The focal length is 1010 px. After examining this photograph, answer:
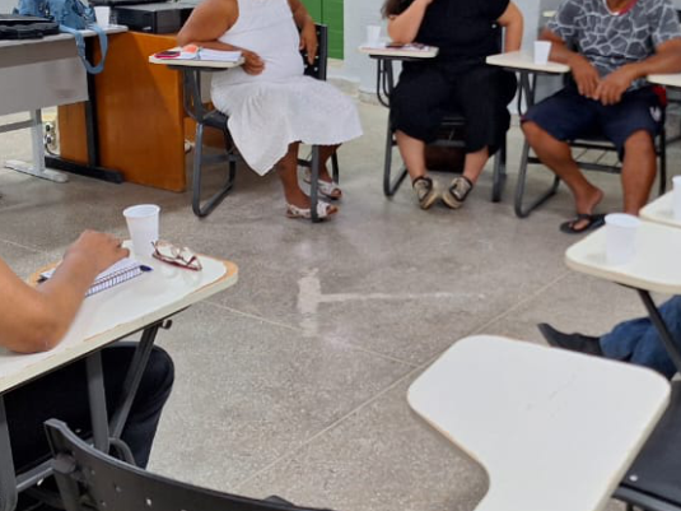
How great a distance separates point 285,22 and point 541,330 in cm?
231

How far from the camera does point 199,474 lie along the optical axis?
8.41 ft

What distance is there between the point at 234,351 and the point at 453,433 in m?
1.89

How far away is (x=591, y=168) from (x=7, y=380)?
331 centimetres

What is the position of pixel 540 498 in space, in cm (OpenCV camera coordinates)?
(25, 30, 127)

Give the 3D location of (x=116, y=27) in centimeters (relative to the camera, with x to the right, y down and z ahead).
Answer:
(-105, -108, 477)

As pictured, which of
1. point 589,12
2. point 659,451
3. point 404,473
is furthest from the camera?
point 589,12

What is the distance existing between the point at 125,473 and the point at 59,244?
3200 mm

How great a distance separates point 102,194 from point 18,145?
116 centimetres

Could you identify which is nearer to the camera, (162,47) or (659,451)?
(659,451)

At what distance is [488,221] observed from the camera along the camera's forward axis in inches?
176

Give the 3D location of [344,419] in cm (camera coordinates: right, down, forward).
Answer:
(1, 45, 282)

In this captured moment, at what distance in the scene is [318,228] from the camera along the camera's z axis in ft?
14.4

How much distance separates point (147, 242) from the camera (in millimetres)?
2055

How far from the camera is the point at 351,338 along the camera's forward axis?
3.32 metres

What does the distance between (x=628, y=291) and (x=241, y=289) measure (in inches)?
55.3

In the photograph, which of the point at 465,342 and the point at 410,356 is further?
the point at 410,356

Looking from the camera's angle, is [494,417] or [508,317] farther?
[508,317]

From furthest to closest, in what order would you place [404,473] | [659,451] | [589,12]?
[589,12]
[404,473]
[659,451]

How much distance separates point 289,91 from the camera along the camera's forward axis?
4.43 metres

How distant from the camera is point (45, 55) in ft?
15.1

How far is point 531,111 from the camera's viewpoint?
176 inches

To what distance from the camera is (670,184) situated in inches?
195
